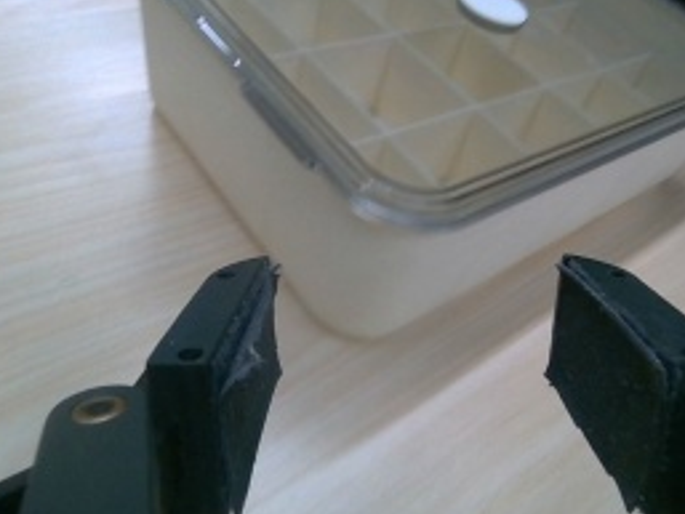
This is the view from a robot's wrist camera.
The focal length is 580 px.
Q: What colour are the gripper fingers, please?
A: Black, or very dark.
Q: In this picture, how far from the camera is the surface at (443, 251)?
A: The surface at (443, 251) sits about 194mm away.
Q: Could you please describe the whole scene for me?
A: A cream-coloured box divided into a grid of small compartments sits on a light wood-grain surface, with a clear lid over it. A white round object is partly visible at the top of the lid. Two dark gripper fingers reach in from the lower left and lower right.
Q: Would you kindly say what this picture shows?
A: The picture shows a robot gripper's open fingers in front of a compartmented container with a transparent lid on a wood-look surface.
